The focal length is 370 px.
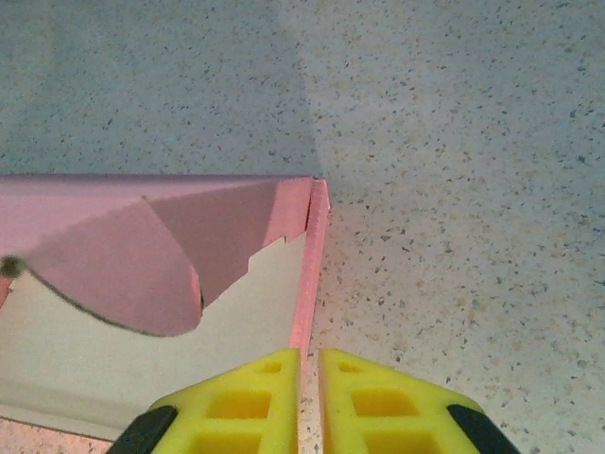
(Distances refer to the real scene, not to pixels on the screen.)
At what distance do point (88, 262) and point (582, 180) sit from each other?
0.221m

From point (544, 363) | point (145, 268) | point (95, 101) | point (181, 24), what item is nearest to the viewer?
point (145, 268)

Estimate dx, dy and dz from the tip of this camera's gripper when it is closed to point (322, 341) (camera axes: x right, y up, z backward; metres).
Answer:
(0.008, -0.018, -0.083)

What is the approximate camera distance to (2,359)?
0.701 ft

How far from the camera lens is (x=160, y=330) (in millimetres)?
71

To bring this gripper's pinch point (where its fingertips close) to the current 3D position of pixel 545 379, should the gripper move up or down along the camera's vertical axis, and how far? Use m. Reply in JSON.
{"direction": "down", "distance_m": 0.027}

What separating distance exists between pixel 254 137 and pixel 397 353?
6.34 inches

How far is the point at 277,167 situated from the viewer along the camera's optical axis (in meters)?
0.232

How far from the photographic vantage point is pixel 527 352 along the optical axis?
15.6cm

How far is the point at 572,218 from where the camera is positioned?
17.9cm

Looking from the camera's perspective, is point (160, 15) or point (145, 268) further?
point (160, 15)

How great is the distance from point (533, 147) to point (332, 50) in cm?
15.4

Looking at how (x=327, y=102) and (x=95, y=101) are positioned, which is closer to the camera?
(x=327, y=102)

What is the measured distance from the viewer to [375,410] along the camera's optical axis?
0.235ft

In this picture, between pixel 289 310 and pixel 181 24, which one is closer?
pixel 289 310

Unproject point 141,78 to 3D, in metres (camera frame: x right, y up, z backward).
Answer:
(-0.136, 0.128, -0.307)

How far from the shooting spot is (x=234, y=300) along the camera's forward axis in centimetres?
19.5

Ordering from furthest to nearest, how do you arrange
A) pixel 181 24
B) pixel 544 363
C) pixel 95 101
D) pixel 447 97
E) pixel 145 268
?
1. pixel 181 24
2. pixel 95 101
3. pixel 447 97
4. pixel 544 363
5. pixel 145 268

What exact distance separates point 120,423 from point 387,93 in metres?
0.243

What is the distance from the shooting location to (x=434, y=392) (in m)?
0.068

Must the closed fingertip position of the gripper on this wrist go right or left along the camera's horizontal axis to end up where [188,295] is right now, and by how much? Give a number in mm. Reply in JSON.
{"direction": "left", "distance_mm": 26}

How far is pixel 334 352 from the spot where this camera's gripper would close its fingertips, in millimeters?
10

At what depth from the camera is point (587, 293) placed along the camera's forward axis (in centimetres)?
16.2

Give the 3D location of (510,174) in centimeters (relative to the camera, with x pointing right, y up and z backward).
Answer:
(11.1, 3.0, -19.6)

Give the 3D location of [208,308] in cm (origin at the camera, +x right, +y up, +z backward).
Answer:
(-5.1, -4.1, -19.6)

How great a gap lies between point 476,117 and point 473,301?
113 mm

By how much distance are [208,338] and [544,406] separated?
15.2cm
